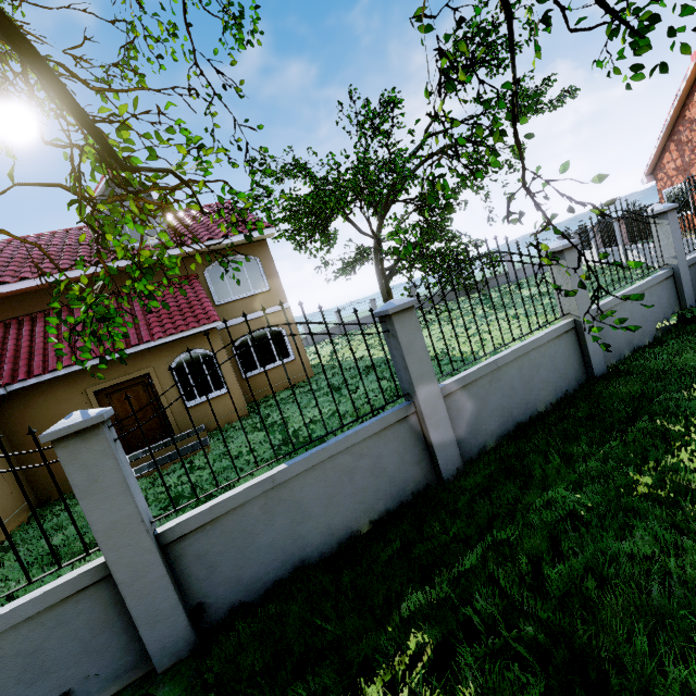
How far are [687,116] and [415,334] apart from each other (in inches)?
712

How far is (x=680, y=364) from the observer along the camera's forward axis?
5.71 metres

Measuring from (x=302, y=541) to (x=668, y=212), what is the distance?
31.6 ft

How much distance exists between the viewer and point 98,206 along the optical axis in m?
3.67

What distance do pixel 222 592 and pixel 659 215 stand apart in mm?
10533

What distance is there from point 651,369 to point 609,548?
402cm

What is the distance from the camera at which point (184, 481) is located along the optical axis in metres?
7.48

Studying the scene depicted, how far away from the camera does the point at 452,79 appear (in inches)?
134

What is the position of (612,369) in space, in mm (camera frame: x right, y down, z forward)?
(4803, 385, 6312)

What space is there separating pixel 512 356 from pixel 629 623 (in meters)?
3.71

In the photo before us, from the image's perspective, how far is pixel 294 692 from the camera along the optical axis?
2752 mm

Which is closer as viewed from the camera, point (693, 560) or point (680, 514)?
point (693, 560)

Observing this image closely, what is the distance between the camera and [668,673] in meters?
1.95

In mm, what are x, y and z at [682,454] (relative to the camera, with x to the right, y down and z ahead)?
(3472, 1101, 3613)

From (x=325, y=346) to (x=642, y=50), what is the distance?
2311cm

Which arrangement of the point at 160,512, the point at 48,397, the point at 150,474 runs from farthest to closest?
the point at 48,397, the point at 150,474, the point at 160,512

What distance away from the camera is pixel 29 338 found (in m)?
10.2

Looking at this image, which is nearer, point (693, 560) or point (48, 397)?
point (693, 560)

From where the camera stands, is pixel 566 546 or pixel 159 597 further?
pixel 159 597

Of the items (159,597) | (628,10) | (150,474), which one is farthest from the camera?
(150,474)

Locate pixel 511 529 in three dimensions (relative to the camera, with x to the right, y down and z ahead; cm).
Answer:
(170, 188, 361)

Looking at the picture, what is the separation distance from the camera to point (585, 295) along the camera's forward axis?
244 inches

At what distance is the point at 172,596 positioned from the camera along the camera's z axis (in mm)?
3379
